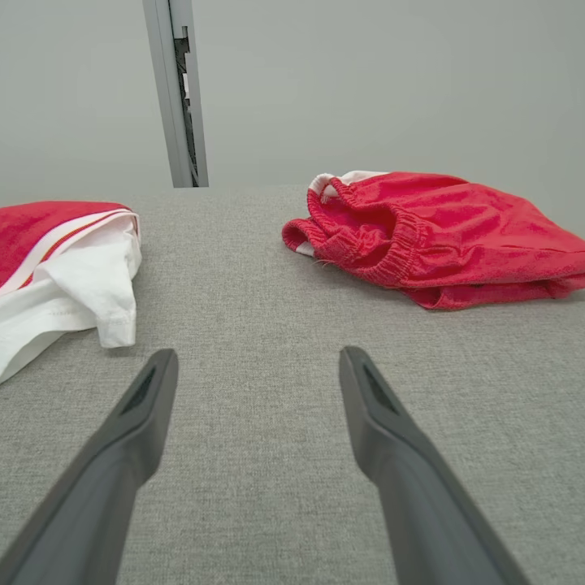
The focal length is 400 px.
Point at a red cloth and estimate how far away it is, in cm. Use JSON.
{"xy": [442, 238], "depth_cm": 23.0}
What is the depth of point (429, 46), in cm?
50.4
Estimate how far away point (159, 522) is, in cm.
15.4
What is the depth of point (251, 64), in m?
0.50
